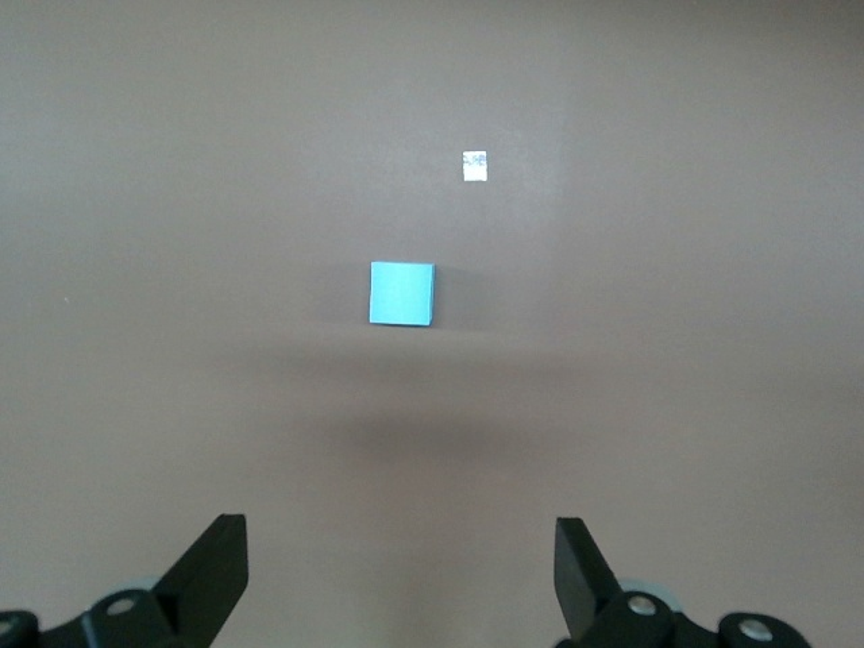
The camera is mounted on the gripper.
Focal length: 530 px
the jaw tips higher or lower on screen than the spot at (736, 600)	higher
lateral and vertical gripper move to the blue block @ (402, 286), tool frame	left: 0.024 m / up: 0.073 m
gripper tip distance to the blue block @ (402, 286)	0.376 m
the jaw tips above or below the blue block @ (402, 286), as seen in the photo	below
